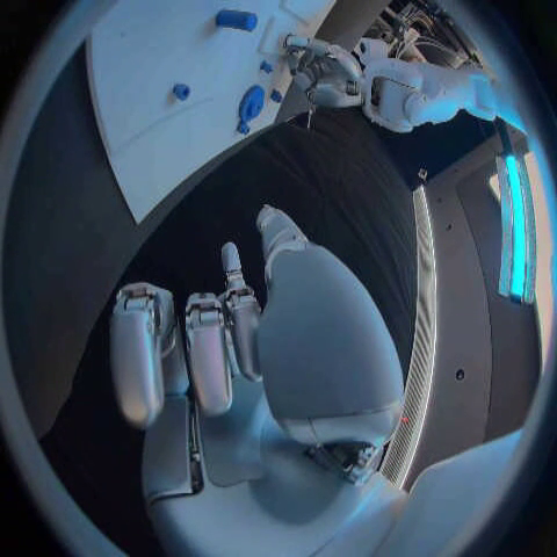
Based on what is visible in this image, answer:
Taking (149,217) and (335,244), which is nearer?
(149,217)

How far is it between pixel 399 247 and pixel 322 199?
102.1cm

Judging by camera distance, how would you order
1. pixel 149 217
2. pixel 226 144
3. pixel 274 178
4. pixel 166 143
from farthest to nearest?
pixel 274 178 > pixel 226 144 > pixel 149 217 > pixel 166 143

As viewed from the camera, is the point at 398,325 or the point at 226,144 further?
the point at 398,325

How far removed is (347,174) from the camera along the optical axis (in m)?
1.02

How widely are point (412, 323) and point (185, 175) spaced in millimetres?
1817

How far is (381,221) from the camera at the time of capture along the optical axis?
1120 mm

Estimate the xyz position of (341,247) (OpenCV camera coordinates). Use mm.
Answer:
(383, -136, 832)

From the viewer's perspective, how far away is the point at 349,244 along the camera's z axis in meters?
0.87

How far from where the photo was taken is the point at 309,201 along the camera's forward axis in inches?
30.63

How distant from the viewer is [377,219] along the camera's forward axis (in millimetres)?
1093

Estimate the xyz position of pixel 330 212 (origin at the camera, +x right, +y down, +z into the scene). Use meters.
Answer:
(0.323, -0.298, 0.838)

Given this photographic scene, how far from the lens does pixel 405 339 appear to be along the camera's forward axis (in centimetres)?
103.9

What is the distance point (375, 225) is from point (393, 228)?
0.41m

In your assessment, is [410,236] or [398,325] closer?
[398,325]

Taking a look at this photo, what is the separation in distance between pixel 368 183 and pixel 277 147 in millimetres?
926

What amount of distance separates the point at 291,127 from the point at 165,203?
0.98m

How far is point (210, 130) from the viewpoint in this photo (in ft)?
0.65

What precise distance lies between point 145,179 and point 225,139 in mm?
169

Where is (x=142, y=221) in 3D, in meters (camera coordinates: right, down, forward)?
(-0.215, -0.074, 0.196)

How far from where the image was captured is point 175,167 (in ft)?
0.62

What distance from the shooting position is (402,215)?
1.43 m

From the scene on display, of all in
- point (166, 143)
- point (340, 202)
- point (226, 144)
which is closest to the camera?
point (166, 143)
